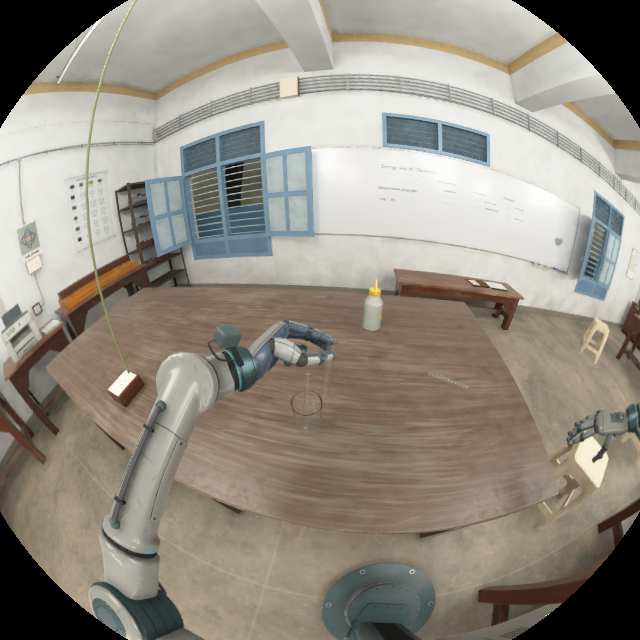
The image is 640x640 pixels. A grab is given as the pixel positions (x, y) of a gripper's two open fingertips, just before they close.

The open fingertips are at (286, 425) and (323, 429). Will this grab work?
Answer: No

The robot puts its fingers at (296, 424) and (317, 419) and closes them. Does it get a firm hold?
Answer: No

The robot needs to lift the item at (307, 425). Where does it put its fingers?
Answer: [[288, 417], [324, 421]]

